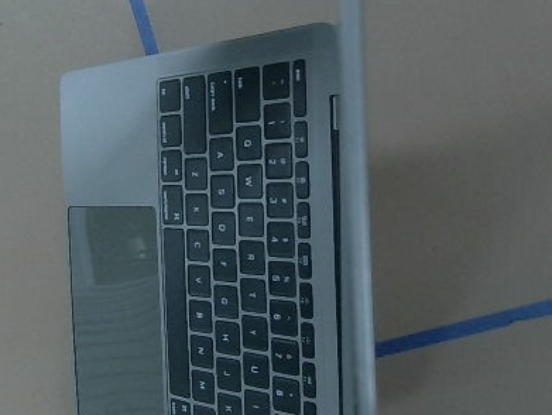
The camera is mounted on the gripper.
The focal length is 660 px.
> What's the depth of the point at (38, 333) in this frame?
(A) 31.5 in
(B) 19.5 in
(B)
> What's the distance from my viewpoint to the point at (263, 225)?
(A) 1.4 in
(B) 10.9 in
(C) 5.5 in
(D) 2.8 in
(B)
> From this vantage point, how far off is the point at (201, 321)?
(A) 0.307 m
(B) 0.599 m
(A)
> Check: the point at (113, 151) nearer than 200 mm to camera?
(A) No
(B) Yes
(A)
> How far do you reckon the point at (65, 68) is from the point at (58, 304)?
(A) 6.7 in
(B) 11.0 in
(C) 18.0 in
(A)
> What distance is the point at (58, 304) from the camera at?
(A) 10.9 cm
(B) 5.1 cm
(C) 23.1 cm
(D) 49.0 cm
(D)
